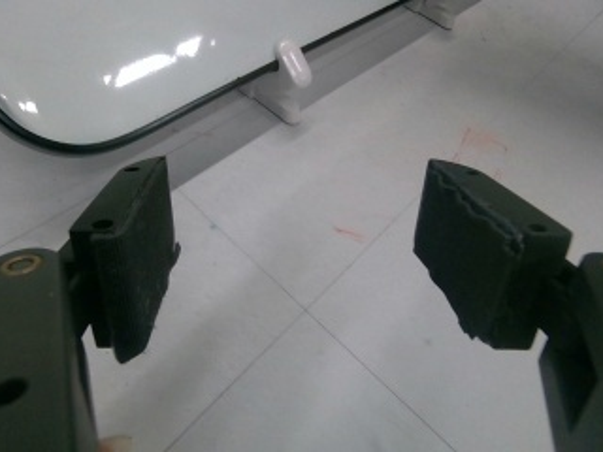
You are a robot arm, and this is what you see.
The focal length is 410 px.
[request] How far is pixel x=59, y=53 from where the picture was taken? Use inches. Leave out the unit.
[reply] 5.0
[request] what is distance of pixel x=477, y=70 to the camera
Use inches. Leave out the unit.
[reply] 11.0
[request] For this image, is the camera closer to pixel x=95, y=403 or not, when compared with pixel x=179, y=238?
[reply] yep
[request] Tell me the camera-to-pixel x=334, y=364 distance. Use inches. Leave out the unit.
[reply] 5.7
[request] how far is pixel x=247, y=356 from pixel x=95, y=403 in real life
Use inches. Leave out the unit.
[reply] 1.9
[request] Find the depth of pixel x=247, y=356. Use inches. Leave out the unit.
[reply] 5.4
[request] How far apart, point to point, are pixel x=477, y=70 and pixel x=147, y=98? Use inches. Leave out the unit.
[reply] 8.9
